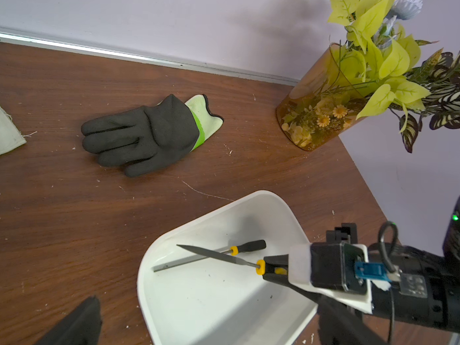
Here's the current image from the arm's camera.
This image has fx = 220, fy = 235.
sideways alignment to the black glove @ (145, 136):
9.1 cm to the left.
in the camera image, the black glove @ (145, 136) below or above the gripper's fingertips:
Above.
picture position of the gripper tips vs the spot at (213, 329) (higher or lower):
Higher.
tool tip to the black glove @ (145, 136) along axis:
25.7 cm.
